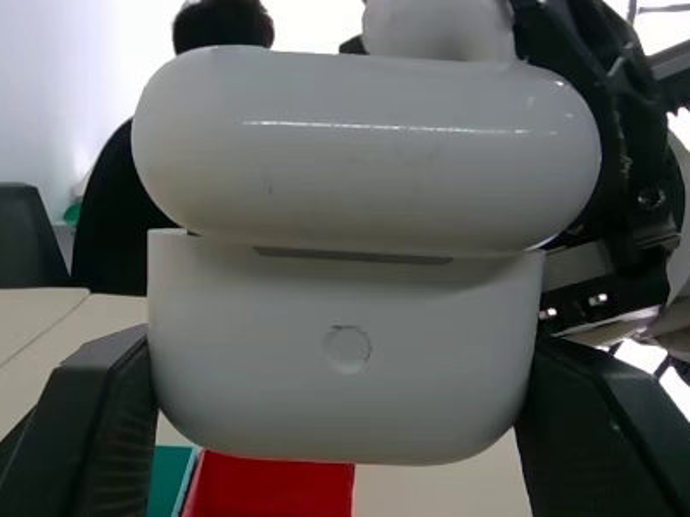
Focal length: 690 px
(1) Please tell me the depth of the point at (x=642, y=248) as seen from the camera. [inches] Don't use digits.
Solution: Five inches
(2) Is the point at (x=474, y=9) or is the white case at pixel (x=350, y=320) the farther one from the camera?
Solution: The point at (x=474, y=9)
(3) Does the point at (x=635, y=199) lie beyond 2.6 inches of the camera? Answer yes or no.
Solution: Yes
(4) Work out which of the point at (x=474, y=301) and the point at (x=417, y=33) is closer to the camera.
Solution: The point at (x=474, y=301)
